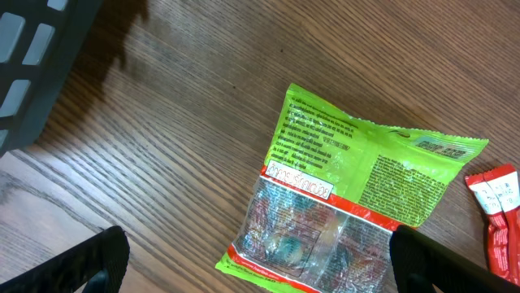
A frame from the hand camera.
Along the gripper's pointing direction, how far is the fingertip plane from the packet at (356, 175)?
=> I'd say 89 millimetres.
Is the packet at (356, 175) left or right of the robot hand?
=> Should be right.
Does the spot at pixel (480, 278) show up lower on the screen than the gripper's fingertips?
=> Yes.
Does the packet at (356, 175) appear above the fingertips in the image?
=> Yes.
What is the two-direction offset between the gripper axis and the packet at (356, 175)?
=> Go 68 millimetres to the right and 28 millimetres down.
